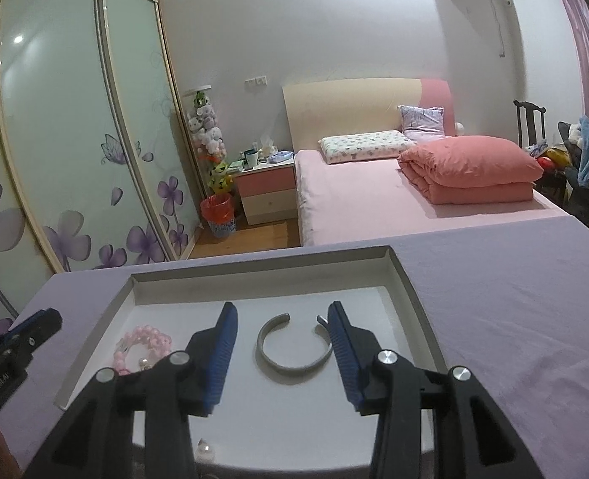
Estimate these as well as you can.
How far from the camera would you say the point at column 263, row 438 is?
142 millimeters

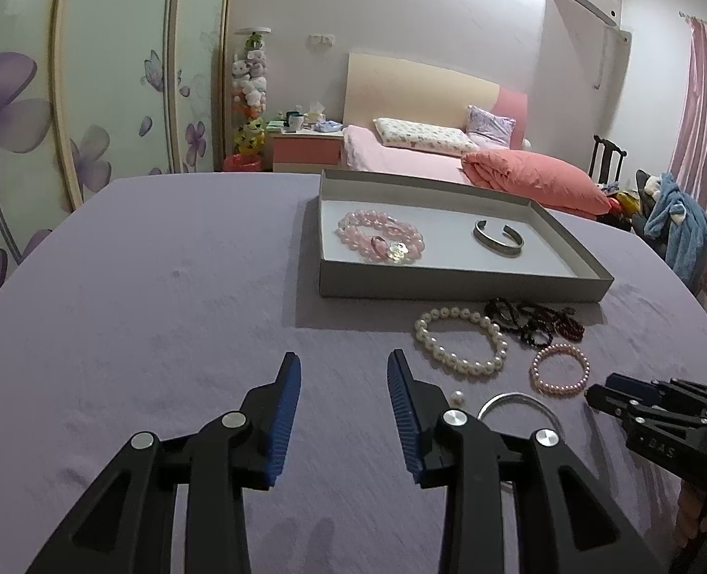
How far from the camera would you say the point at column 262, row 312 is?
220 millimeters

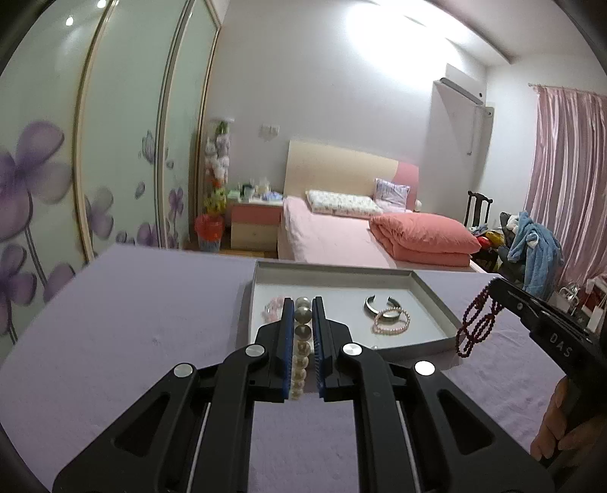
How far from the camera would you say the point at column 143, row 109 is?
884 millimeters

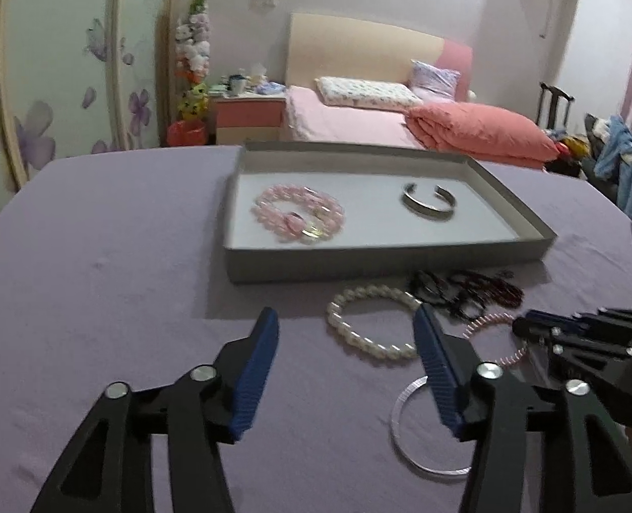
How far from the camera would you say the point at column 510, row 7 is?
1606 millimeters

